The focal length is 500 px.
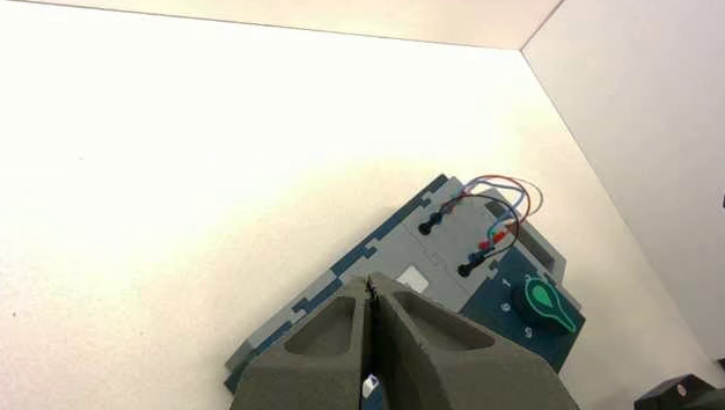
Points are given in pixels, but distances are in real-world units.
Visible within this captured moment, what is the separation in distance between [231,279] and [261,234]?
63mm

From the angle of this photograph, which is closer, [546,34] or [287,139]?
[287,139]

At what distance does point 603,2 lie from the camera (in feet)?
2.721

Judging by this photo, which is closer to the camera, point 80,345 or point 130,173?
point 80,345

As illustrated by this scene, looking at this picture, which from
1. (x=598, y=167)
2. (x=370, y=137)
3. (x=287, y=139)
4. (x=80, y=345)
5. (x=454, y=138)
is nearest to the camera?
(x=80, y=345)

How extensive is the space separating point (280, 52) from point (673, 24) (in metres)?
0.570

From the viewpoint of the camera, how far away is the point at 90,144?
19.32 inches

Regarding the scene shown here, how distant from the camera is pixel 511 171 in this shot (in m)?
0.771

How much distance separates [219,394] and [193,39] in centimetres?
43.2

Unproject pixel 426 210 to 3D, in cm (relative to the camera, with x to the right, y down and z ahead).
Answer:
(6.6, 0.6, 53.1)

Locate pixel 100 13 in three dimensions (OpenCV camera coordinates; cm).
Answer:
(-31.3, -22.9, 57.9)

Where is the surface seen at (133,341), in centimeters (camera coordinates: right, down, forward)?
(-19.7, 11.7, 41.9)

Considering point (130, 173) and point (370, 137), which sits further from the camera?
point (370, 137)

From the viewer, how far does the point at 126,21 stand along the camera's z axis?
59.1 centimetres

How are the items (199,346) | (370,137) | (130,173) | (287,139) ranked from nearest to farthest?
(199,346) → (130,173) → (287,139) → (370,137)

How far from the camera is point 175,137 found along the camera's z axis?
0.541m

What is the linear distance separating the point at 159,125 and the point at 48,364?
26.7 cm

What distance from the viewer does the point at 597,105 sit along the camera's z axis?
0.856 m

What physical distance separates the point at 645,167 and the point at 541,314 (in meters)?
0.439

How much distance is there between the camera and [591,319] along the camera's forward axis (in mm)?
677

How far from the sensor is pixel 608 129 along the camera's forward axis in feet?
2.771

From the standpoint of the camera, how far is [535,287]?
511 millimetres

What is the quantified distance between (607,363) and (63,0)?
78.4cm
